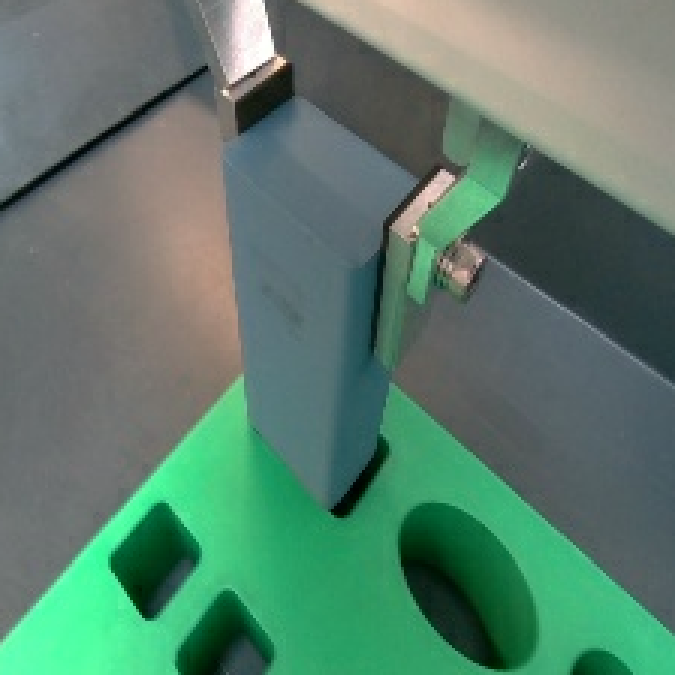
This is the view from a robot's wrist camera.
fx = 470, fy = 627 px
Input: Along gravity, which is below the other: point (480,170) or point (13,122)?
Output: point (13,122)
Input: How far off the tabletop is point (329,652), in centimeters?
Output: 4.9
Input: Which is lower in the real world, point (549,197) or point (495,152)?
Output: point (549,197)
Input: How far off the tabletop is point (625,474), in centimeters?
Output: 0.0
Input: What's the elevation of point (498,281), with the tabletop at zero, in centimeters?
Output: 0.0
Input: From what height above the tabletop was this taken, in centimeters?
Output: 22.4
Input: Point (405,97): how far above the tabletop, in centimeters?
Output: 5.0
